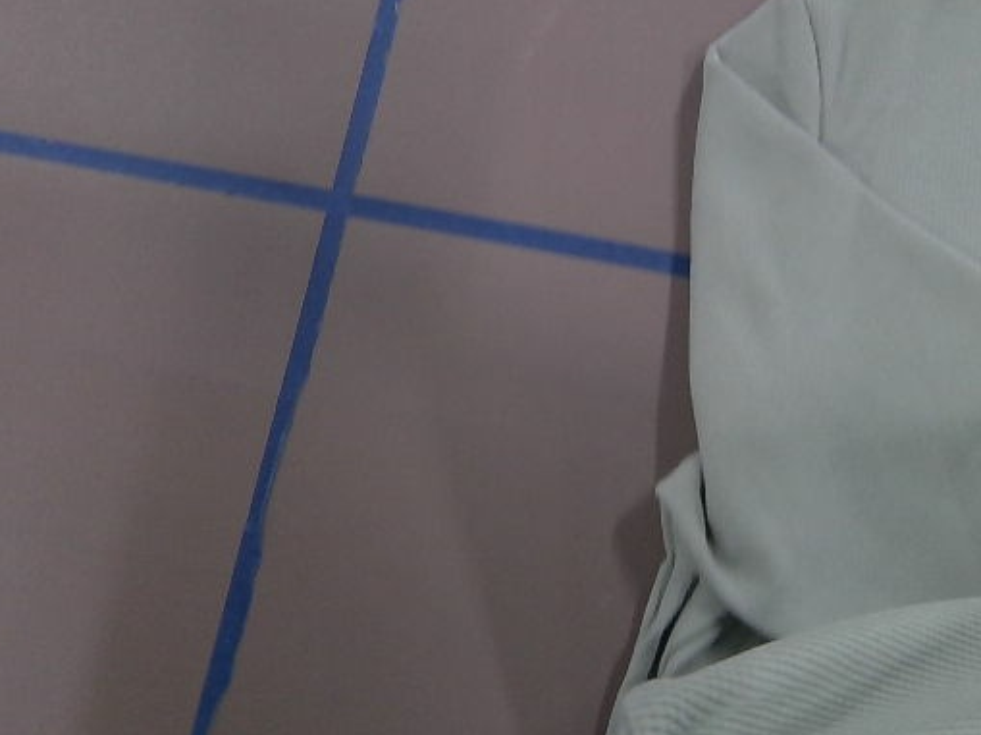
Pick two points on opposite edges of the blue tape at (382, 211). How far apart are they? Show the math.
Actual size ≈ 14.5 cm
Edges: (353, 204), (689, 266)
Size in the image = √((689 − 353)² + (266 − 204)²) = 342 px
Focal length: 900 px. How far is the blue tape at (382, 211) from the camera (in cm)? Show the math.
Distance = focal length × actual size ÷ size in the image = 900 × 14.5 ÷ 342 = 38.2 cm
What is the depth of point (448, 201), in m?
0.382
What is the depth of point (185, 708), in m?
0.340
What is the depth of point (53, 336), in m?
0.372
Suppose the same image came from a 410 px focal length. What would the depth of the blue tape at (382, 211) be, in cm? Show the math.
Distance = focal length × actual size ÷ size in the image = 410 × 14.5 ÷ 342 = 17.4 cm
